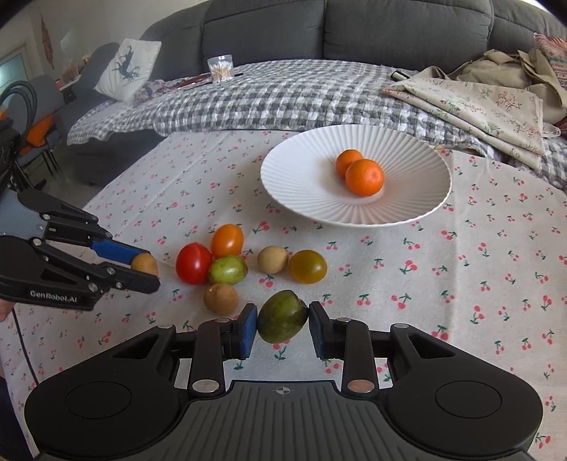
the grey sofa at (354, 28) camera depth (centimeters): 63.1
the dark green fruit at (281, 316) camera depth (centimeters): 12.9
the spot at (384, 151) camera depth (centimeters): 31.5
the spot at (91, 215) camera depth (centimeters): 19.6
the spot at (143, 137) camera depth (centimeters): 62.3
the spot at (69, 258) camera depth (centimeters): 13.5
